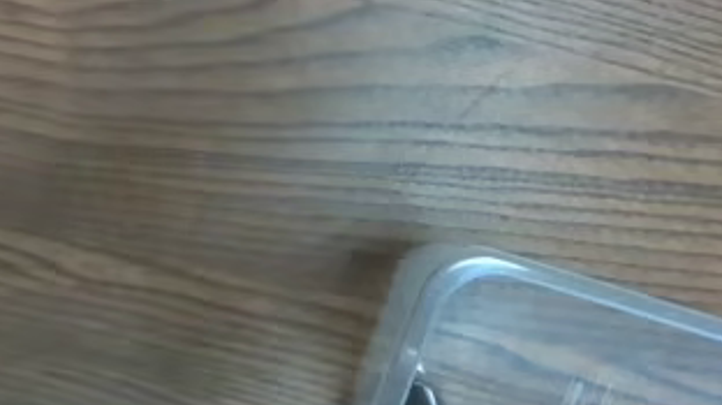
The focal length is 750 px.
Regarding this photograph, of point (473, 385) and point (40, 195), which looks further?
point (473, 385)

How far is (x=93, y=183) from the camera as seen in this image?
304 mm

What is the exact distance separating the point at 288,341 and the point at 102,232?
89mm

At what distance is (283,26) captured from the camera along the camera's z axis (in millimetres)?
306

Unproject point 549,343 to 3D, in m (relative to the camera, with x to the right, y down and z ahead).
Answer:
(0.083, 0.063, 0.329)

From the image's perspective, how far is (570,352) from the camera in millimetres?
330

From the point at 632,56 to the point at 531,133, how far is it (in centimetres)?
5.3

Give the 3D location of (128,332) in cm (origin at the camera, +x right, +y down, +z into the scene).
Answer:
(-9.8, 5.4, 31.1)

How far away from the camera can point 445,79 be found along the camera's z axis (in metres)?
0.315

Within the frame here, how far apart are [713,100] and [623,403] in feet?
0.455

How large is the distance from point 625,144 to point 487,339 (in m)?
0.102

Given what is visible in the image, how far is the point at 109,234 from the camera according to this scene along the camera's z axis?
0.306m

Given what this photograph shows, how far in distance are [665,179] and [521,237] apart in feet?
0.221

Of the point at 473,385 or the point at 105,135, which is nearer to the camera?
the point at 105,135

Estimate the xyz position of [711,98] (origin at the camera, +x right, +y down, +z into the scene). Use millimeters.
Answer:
(150, -44, 327)

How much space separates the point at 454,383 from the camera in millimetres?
326

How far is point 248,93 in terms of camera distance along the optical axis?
30.7 centimetres

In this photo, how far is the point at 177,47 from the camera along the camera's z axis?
0.303 meters

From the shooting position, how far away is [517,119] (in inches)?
12.57

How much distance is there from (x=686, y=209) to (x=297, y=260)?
171 millimetres
